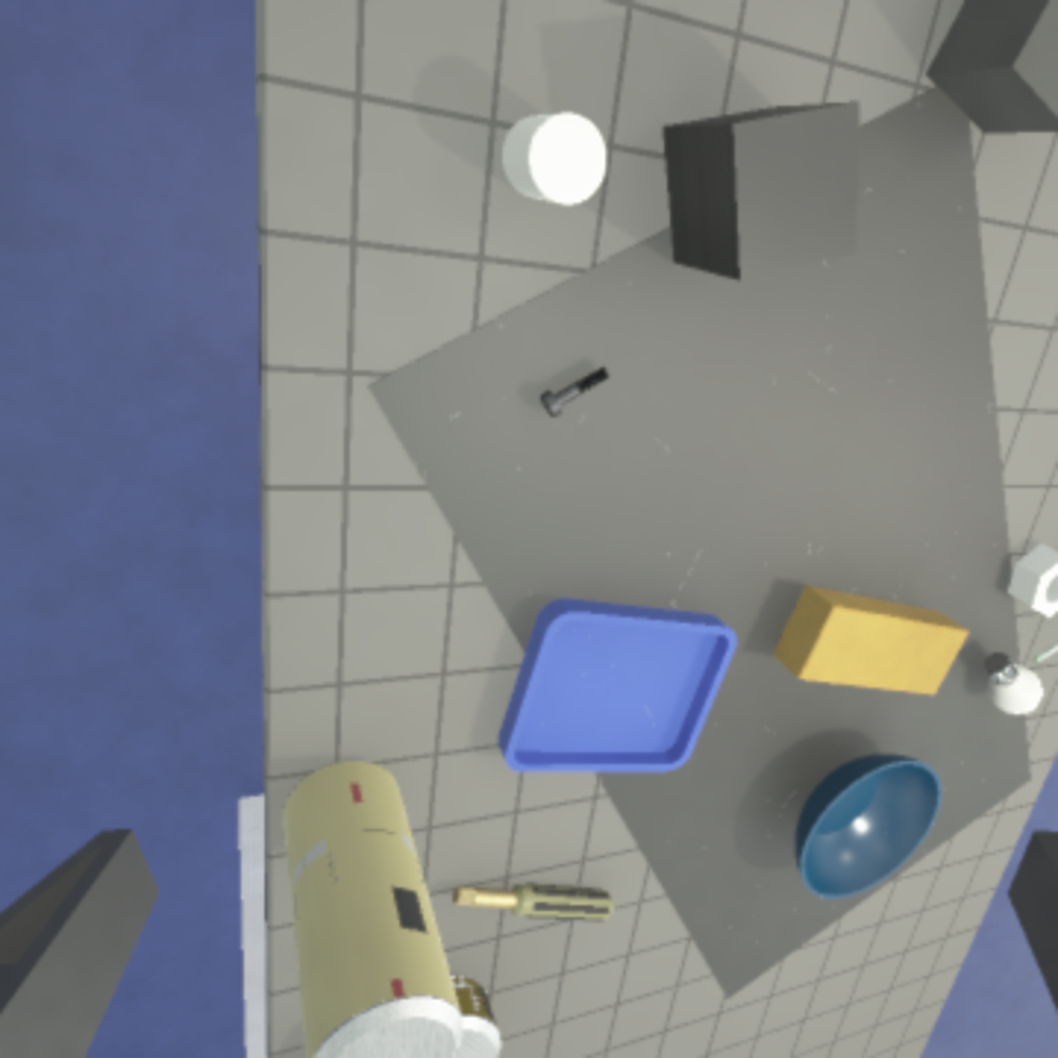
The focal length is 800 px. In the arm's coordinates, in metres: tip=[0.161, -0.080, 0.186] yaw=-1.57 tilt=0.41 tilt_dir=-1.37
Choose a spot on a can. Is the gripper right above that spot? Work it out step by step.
Can: pixel (365, 921)
Going straight down, the gripper lands at: (338, 376)
Error right in the image: about -0.025 m (measured parallel to the ground, though from here the point appears right of the landing spot)
Error up in the image: about -0.179 m
Image right, in the arm's axes = (cos(yaw), sin(yaw)) = (cos(-1.57), sin(-1.57)) = (0.001, -1.000)
Image up, in the arm's axes = (-sin(yaw), cos(yaw)) = (1.000, 0.001)
Move = error right * image right + error up * image up = -0.025 * (0.001, -1.000) + (-0.179) * (1.000, 0.001) = (-0.179, 0.025) m
Target = tip + move = (0.161, -0.080) + (-0.179, 0.025) = (-0.018, -0.055) m
Length of the move = sqrt((-0.179)^2 + 0.025^2) = 0.181 m
Lined up (within 0.02 m)? 0.181 >= 0.02, so no
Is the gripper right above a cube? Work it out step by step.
Cube: pixel (762, 189)
Going straight down, the gripper lands at: (338, 376)
Error right in the image: about 0.149 m
Error up in the image: about 0.066 m
Image right, in the arm's axes = (cos(yaw), sin(yaw)) = (cos(-1.57), sin(-1.57)) = (0.001, -1.000)
Image up, in the arm's axes = (-sin(yaw), cos(yaw)) = (1.000, 0.001)
Move = error right * image right + error up * image up = 0.149 * (0.001, -1.000) + 0.066 * (1.000, 0.001) = (0.066, -0.149) m
Target = tip + move = (0.161, -0.080) + (0.066, -0.149) = (0.227, -0.229) m
Length of the move = sqrt(0.066^2 + (-0.149)^2) = 0.163 m
Lined up (within 0.02 m)? 0.163 >= 0.02, so no
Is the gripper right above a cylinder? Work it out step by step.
Cylinder: pixel (553, 157)
Going straight down, the gripper lands at: (338, 376)
Error right in the image: about 0.078 m
Error up in the image: about 0.076 m
Image right, in the arm's axes = (cos(yaw), sin(yaw)) = (cos(-1.57), sin(-1.57)) = (0.001, -1.000)
Image up, in the arm's axes = (-sin(yaw), cos(yaw)) = (1.000, 0.001)
Move = error right * image right + error up * image up = 0.078 * (0.001, -1.000) + 0.076 * (1.000, 0.001) = (0.076, -0.078) m
Target = tip + move = (0.161, -0.080) + (0.076, -0.078) = (0.237, -0.158) m
Length of the move = sqrt(0.076^2 + (-0.078)^2) = 0.109 m
Lined up (within 0.02 m)? 0.109 >= 0.02, so no
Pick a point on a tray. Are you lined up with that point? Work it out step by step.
Tray: pixel (612, 689)
Going straight down, the gripper lands at: (338, 376)
Error right in the image: about 0.116 m
Error up in the image: about -0.179 m
Image right, in the arm's axes = (cos(yaw), sin(yaw)) = (cos(-1.57), sin(-1.57)) = (0.001, -1.000)
Image up, in the arm's axes = (-sin(yaw), cos(yaw)) = (1.000, 0.001)
Move = error right * image right + error up * image up = 0.116 * (0.001, -1.000) + (-0.179) * (1.000, 0.001) = (-0.179, -0.116) m
Target = tip + move = (0.161, -0.080) + (-0.179, -0.116) = (-0.018, -0.196) m
Length of the move = sqrt((-0.179)^2 + (-0.116)^2) = 0.213 m
Lined up (within 0.02 m)? 0.213 >= 0.02, so no
